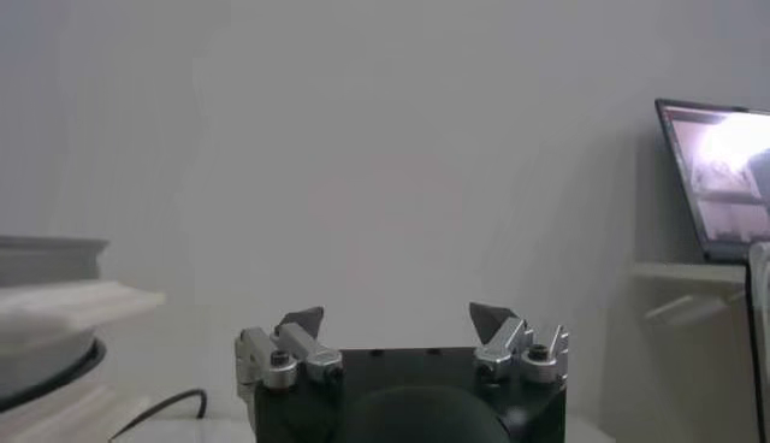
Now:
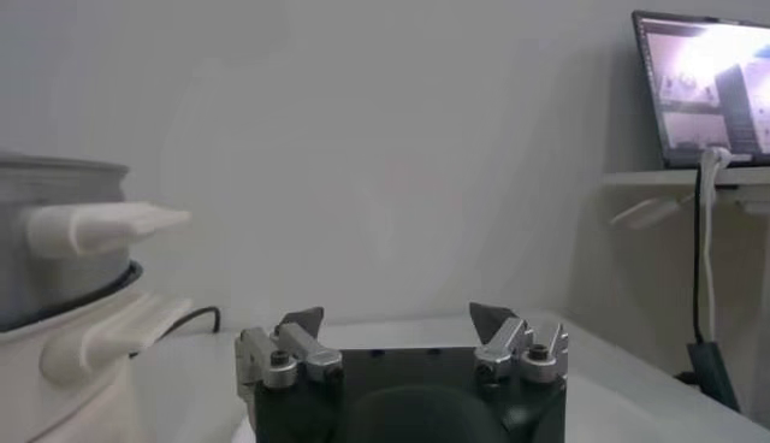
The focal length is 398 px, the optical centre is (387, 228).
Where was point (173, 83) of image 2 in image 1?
[192, 155]
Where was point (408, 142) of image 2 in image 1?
[423, 222]
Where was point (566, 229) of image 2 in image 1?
[595, 322]
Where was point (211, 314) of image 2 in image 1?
[197, 398]
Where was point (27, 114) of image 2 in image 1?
[50, 180]
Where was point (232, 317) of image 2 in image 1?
[220, 402]
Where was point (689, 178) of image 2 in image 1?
[737, 275]
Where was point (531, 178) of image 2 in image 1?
[554, 265]
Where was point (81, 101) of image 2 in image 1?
[102, 169]
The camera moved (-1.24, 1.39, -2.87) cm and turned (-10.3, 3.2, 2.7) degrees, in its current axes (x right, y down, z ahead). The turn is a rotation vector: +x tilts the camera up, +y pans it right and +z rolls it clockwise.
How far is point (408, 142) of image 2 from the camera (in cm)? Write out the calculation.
Same point in image 1: (423, 222)
Lens distortion: small
Corrected for the turn = (423, 222) rotated by (10.3, -3.2, -2.7) degrees = (399, 148)
Disparity in x = 399 - 408 = -9 px, too small to triangulate
Estimated depth ≈ 54.1 cm
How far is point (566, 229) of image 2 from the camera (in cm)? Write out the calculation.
Same point in image 1: (595, 322)
Lens distortion: small
Corrected for the turn = (595, 322) rotated by (10.3, -3.2, -2.7) degrees = (565, 238)
Disparity in y = 238 - 229 = 9 px, too small to triangulate
Estimated depth ≈ 59.2 cm
